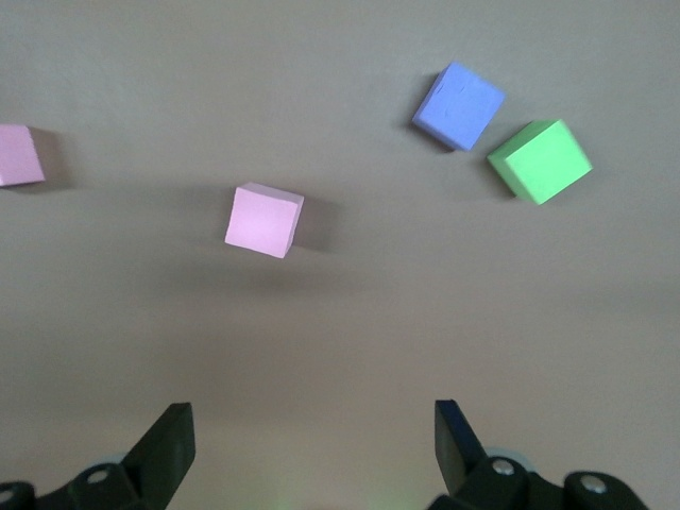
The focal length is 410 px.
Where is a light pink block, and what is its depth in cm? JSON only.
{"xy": [19, 165], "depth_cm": 43.5}
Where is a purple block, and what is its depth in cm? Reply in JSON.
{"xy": [461, 103], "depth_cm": 37.6}
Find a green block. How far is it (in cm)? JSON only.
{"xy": [542, 159], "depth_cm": 38.7}
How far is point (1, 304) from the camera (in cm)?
51.5
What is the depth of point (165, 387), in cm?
53.9
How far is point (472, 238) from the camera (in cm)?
47.0
